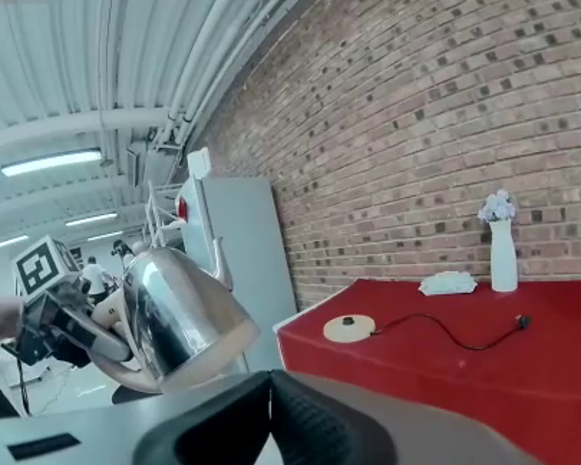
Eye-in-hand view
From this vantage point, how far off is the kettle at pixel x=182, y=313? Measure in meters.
0.2 metres.
